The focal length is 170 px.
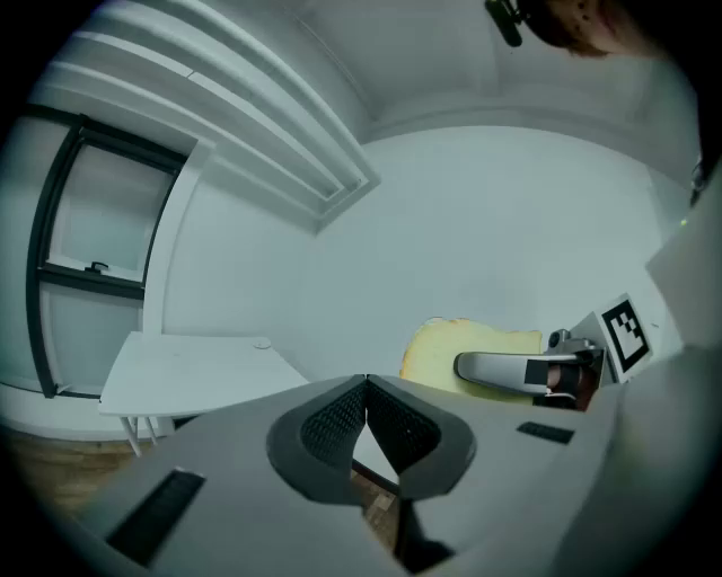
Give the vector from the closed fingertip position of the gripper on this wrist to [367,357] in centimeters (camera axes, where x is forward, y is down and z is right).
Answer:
(83.7, 34.6, 1.8)

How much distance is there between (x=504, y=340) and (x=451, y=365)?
0.194ft

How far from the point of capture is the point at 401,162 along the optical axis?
40.48 inches

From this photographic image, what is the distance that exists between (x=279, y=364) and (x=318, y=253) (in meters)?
0.85

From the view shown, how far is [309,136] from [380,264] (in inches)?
33.95

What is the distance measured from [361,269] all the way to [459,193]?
73.4 centimetres

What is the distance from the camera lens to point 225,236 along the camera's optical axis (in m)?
0.81

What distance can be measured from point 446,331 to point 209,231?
3.778 feet

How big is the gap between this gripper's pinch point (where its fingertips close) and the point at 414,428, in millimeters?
50

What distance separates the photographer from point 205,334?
78.5cm

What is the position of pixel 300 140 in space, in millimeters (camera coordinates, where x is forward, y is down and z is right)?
(775, -875, -363)

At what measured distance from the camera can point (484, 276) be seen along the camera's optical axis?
2.286ft

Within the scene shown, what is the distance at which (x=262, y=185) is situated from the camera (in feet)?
3.00

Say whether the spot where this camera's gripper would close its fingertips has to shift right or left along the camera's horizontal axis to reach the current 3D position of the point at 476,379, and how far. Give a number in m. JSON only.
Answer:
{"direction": "right", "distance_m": 0.081}

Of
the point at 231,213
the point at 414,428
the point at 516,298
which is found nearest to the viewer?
the point at 414,428

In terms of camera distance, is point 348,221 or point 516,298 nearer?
point 516,298

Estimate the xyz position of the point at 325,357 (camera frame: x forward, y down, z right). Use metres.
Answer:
(1.107, 0.472, -0.255)

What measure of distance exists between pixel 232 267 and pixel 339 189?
3.302 feet

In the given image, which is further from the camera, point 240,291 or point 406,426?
point 240,291

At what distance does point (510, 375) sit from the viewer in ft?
0.31

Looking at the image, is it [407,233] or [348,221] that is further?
[348,221]

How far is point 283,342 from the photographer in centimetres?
127.2

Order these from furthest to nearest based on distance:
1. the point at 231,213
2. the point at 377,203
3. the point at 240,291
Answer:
the point at 377,203 → the point at 240,291 → the point at 231,213

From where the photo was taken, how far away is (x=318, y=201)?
131.3cm

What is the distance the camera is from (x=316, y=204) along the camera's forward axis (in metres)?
1.30

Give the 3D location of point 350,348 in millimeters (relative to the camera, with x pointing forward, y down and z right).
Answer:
(1015, 369, -76)

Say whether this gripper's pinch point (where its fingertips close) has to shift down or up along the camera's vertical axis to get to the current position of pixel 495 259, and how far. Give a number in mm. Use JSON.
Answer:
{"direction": "up", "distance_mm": 192}
